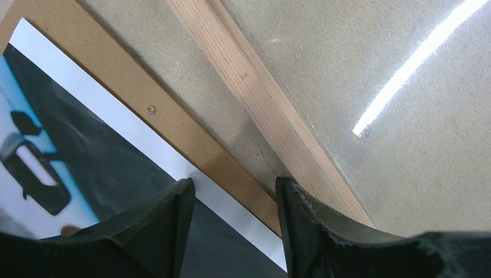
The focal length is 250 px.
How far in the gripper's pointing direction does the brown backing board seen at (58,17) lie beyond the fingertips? 5.6 centimeters.
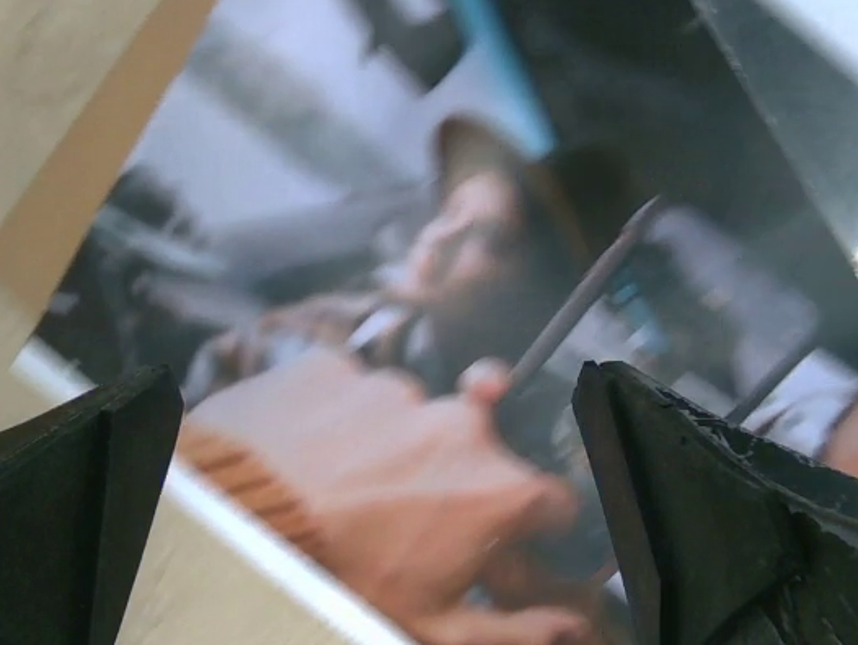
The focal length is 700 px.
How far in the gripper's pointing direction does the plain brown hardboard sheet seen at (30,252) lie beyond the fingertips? 11.1 centimeters.
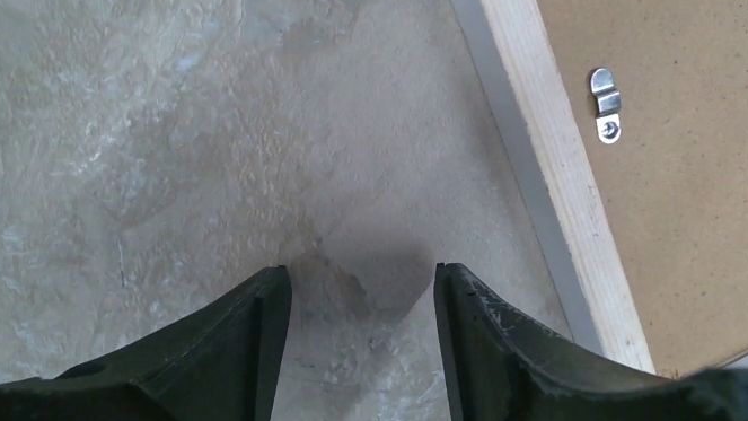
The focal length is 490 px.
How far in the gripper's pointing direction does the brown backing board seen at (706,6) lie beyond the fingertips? 6.4 centimeters.
